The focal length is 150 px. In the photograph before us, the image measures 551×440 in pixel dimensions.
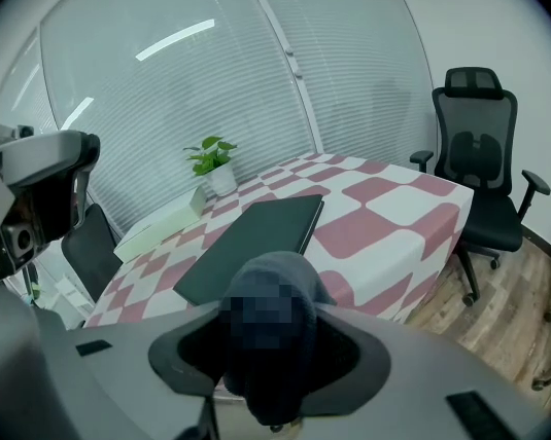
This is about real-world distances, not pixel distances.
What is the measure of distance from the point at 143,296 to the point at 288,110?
0.773m

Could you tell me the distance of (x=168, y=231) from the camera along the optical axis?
391 millimetres

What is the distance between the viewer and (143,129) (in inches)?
18.30

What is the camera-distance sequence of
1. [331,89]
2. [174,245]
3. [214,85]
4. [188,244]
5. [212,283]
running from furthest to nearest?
[331,89], [214,85], [174,245], [188,244], [212,283]

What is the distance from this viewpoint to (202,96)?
1.581ft

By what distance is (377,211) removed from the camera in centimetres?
18.4

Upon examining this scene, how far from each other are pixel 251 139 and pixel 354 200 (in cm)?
54.2

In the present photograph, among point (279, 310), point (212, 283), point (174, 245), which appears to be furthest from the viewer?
point (174, 245)

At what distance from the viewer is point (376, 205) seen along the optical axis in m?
0.194

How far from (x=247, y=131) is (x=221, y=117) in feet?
0.388

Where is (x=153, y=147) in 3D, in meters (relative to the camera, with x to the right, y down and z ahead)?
(-0.502, -0.308, 0.511)

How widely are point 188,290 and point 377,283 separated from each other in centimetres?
20.3

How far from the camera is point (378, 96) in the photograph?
2.041 ft

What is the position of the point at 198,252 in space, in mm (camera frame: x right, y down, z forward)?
(-140, 59, 260)

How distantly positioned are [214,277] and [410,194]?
0.284 meters

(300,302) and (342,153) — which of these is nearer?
(300,302)

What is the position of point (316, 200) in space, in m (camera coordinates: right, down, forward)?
(0.062, -0.029, 0.229)

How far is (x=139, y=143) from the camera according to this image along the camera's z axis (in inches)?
18.98

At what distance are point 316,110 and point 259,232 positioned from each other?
0.666 meters

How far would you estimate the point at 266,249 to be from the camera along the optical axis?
180 millimetres

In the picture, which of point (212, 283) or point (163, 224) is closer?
point (212, 283)

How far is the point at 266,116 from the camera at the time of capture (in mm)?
581

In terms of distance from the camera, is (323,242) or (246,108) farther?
(246,108)
